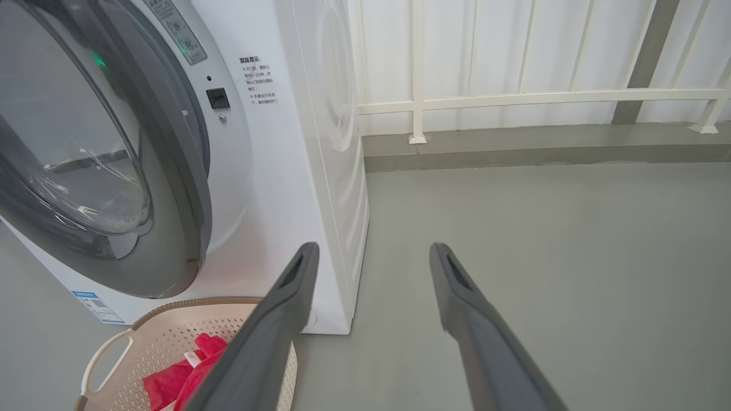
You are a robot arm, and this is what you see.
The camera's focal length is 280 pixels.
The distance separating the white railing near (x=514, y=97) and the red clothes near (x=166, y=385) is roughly 123.5 cm.
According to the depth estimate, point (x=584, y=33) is 92.0 cm from the camera.
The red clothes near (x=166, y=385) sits 41.3 cm from the camera.
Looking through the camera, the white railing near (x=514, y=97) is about 101.2 cm away.
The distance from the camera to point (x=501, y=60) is 101.1 cm.
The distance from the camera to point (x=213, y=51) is 28.6 cm.
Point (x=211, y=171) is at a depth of 37.0 cm.
